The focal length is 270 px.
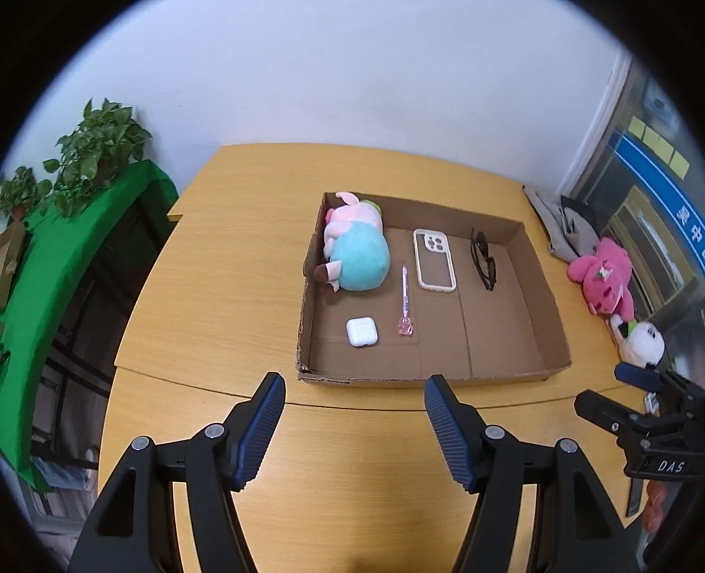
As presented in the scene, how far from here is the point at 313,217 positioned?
1.811 ft

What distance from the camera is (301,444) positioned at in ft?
1.07

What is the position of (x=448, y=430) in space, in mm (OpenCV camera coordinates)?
(36, 47, 89)

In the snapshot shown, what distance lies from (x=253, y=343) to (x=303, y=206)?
0.33 m

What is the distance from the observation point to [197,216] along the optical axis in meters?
0.54

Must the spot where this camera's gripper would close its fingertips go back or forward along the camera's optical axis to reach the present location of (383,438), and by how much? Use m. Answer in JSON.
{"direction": "forward", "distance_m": 0.209}

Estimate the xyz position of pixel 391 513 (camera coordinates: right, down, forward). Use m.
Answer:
(0.052, 0.280, 0.281)

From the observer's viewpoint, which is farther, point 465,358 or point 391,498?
point 465,358

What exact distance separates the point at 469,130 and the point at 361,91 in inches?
14.22

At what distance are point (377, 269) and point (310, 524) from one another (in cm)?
37.5

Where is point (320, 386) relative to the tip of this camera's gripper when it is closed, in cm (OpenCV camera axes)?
(-4.5, 8.2, 24.1)

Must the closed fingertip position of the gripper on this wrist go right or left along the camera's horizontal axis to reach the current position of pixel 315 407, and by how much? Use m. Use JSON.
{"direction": "left", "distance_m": 0.052}

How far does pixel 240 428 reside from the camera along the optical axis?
3.09 inches

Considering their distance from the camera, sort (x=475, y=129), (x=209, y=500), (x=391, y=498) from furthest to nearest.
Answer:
(x=475, y=129) → (x=391, y=498) → (x=209, y=500)

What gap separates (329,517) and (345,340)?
0.859 feet

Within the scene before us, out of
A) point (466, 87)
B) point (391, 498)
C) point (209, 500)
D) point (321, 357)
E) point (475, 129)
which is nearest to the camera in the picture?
point (209, 500)

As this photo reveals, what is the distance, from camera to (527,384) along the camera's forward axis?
1.285 ft

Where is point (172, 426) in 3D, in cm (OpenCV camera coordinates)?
(-27.1, 18.3, 31.1)

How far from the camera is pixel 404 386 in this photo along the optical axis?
14.13 inches

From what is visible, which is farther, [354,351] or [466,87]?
[466,87]

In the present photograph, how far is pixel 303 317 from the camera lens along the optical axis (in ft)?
1.14

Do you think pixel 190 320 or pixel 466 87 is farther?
pixel 466 87

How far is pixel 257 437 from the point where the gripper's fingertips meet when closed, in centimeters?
5.9

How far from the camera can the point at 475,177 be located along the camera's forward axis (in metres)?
0.76

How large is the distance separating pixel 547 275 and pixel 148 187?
56.66 inches

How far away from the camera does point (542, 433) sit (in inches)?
13.55

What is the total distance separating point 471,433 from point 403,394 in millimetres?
311
